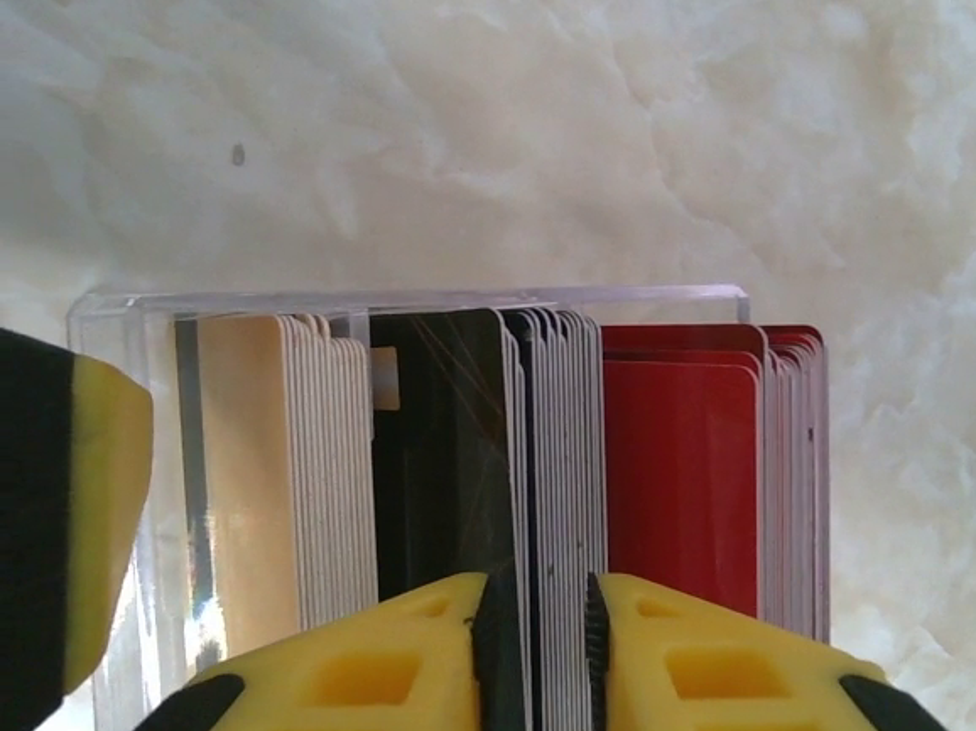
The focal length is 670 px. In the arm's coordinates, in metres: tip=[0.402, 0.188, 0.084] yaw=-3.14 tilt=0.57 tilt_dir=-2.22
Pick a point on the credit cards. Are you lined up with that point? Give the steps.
Credit cards: at (677, 466)
Where the gripper would land: (537, 598)
Gap right in the picture ≈ 0.021 m
Gap up in the picture ≈ 0.018 m
Picture right, in the arm's axes = (cos(yaw), sin(yaw)) = (cos(-3.14), sin(-3.14)) = (-1.000, -0.002)
Picture up, in the arm's axes = (-sin(yaw), cos(yaw)) = (0.002, -1.000)
Move = gap right × picture right + gap up × picture up = 0.021 × (-1.000, -0.002) + 0.018 × (0.002, -1.000) = (-0.021, -0.018) m
New position = tip + move = (0.402, 0.188) + (-0.021, -0.018) = (0.381, 0.170) m
Distance to move = √((-0.021)² + (-0.018)²) = 0.028 m
Lined up (within 0.02 m)? 0.028 ≥ 0.02, so no
